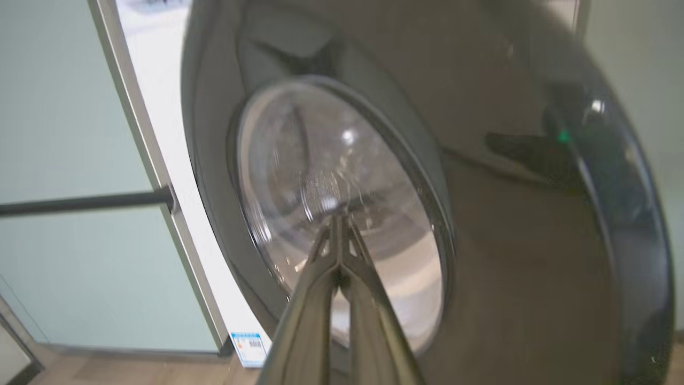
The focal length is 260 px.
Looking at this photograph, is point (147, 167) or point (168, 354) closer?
point (147, 167)

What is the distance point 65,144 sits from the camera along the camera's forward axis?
1.357 feet

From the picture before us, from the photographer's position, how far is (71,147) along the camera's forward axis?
1.365 feet

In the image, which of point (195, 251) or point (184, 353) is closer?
point (195, 251)

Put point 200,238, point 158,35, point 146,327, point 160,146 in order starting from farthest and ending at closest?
1. point 146,327
2. point 200,238
3. point 160,146
4. point 158,35

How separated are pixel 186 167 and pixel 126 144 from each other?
99 millimetres

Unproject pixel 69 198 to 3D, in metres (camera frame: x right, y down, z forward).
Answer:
(-0.501, 0.020, 0.459)

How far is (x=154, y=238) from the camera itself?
48.0 cm

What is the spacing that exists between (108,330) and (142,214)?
0.392m

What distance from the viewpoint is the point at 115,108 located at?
38.3 cm

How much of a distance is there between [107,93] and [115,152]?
0.094m

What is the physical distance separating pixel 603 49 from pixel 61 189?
874 millimetres

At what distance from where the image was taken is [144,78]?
36.1cm

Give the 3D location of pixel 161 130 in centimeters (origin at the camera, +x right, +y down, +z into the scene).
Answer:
(-27.5, -8.7, 39.4)

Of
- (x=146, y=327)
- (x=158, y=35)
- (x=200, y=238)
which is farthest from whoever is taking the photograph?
(x=146, y=327)

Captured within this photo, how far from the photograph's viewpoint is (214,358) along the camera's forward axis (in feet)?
2.159

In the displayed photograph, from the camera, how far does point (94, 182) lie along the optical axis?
441 millimetres

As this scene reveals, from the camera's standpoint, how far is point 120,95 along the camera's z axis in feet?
1.226

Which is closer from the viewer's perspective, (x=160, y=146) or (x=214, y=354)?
(x=160, y=146)

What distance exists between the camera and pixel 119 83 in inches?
14.41

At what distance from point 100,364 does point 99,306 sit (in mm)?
255

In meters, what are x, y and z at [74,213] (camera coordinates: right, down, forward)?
(-0.501, 0.049, 0.468)

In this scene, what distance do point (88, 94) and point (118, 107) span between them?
54 millimetres
